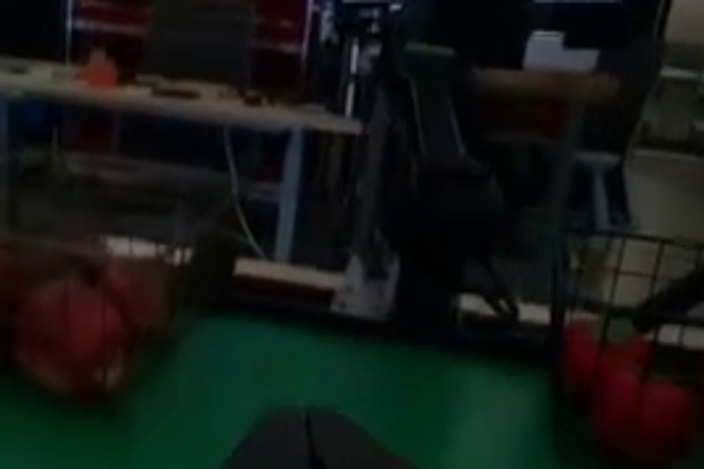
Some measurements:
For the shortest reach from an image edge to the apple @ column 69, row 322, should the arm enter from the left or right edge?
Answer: Left.
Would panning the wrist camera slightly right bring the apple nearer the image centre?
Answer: No.
